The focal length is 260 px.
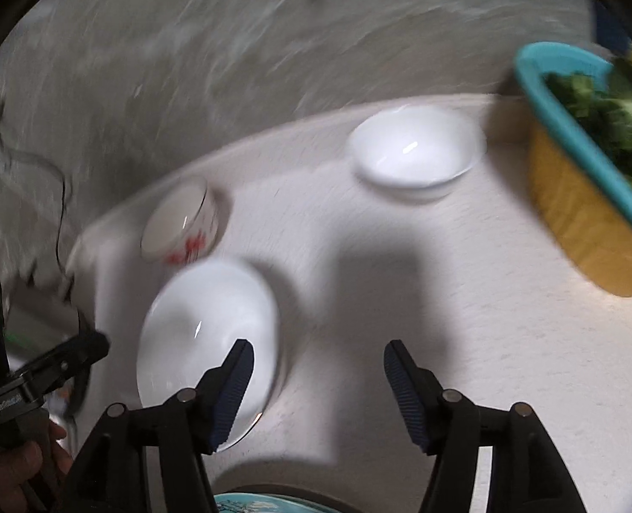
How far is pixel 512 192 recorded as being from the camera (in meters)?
0.212

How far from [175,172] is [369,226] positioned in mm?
310

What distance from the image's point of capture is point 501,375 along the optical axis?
14.4 centimetres

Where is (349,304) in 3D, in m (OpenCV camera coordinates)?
(0.028, 0.041, 0.220)

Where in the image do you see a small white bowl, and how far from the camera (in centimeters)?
[415,151], 28.4 centimeters

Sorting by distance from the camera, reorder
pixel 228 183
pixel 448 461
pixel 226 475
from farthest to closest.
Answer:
pixel 228 183
pixel 226 475
pixel 448 461

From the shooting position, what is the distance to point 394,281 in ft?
0.706

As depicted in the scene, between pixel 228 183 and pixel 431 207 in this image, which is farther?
pixel 228 183

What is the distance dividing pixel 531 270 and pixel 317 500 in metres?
0.264

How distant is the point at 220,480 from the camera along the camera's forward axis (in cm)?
16.8

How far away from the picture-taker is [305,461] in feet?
0.529

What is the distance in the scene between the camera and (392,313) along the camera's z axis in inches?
7.97

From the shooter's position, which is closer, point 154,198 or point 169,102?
point 169,102

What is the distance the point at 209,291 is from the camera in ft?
0.876

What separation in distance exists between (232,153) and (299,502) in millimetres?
384

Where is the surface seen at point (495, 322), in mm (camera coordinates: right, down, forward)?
(141, 49, 166)

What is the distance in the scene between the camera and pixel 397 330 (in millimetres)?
194

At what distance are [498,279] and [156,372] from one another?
14.22 inches
